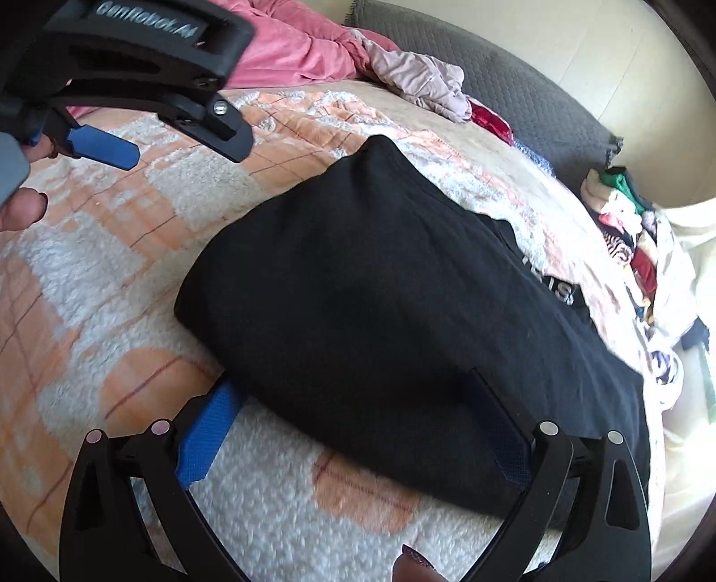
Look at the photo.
<question>Compute the depth of point column 319, row 314 in camera coordinates. Measure in inches. Say it as you would aloud.</question>
<answer>four inches</answer>
<question>What's the distance between the grey cushion at column 514, row 85 and point column 319, row 314? Measure in inches. Say it as you would aloud.</question>
<answer>seventy-nine inches</answer>
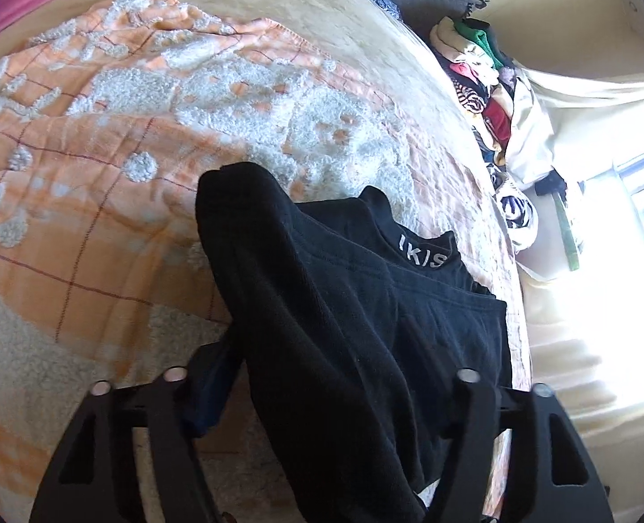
<question>Compute the depth of the bedspread at column 99, row 192 in camera coordinates. Measure in inches. Say it as you would aloud.</question>
<answer>four inches</answer>
<question>What's the distance between the bedspread at column 99, row 192 and the black garment at column 344, row 317? Measure in inches. Say it as you would aloud.</question>
<answer>six inches</answer>
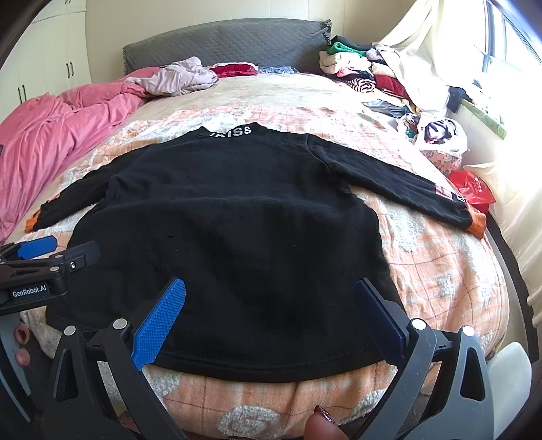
<question>Compute the depth of the black long-sleeved sweater at column 230, row 217 in camera coordinates. Measure in inches. Say it as you would aloud.</question>
<answer>nine inches</answer>
<question>What's the distance between the orange-and-white checked blanket at column 440, row 270 and the black long-sleeved sweater at column 230, row 217? Measure in inches. Say it as you would aloud.</question>
<answer>eleven inches</answer>
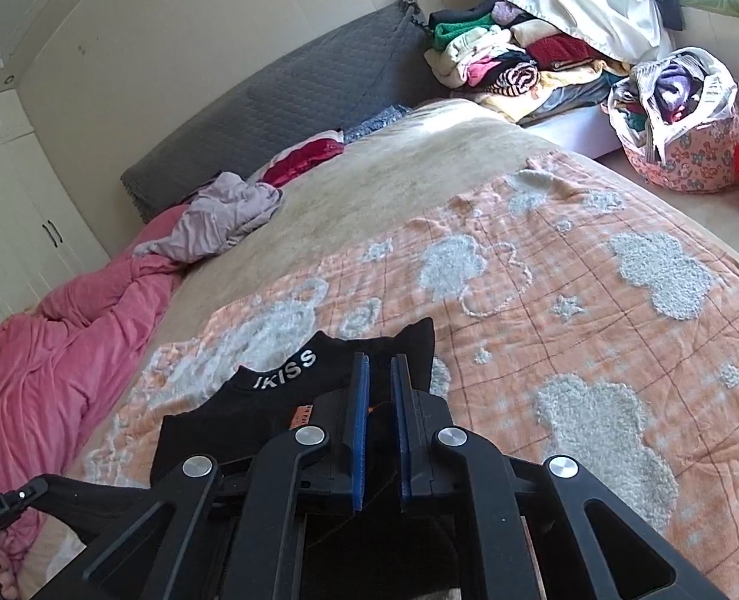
<question>Compute the depth of the black shirt at column 265, row 407 in camera coordinates. Measure in inches. Say it as you would aloud.</question>
<answer>sixteen inches</answer>
<question>What's the distance between the black shirt at column 265, row 407 and the orange-and-white blanket at column 589, row 302? Measure in inches. Say it as you would aloud.</question>
<answer>fourteen inches</answer>
